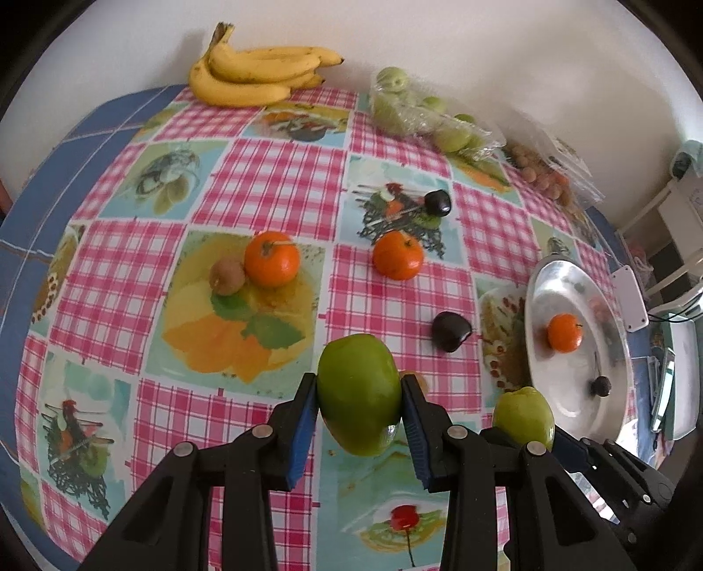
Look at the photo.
Operator: Compared with pixel (514, 123), is pixel (380, 379) farther from the camera? True or false?
Robot: false
Operator: How far into the scene is pixel (161, 250), counting from the camera? Give it in mm. Leave out the unit.
Robot: 171
Operator: whats closer to the camera pixel (516, 399) or pixel (285, 252)
Robot: pixel (516, 399)
Operator: How far away from the viewer does pixel (369, 348) sit? Give it in mm. Leave out the unit.
Robot: 107
Operator: Estimate how far from the lens pixel (298, 520) is. Give it in mm. Leave out the unit.
Robot: 126
Operator: Please determine how far apart pixel (380, 379) and pixel (161, 250) are. Give it in mm. Leave out the unit.
Robot: 193
